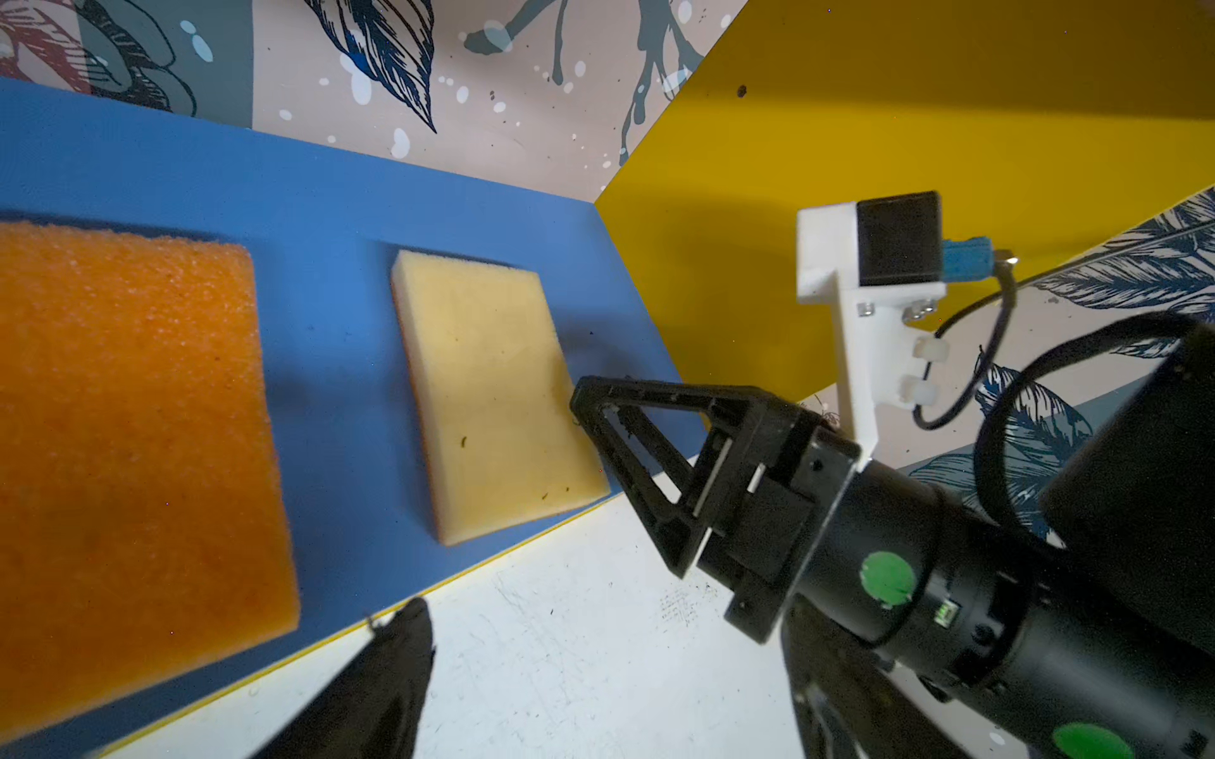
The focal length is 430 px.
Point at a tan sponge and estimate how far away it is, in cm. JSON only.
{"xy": [492, 394], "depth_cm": 18.0}
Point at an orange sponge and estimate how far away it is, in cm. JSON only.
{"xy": [131, 427], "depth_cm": 10.9}
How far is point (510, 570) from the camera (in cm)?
31.5
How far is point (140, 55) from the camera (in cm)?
29.7
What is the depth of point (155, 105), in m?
0.32
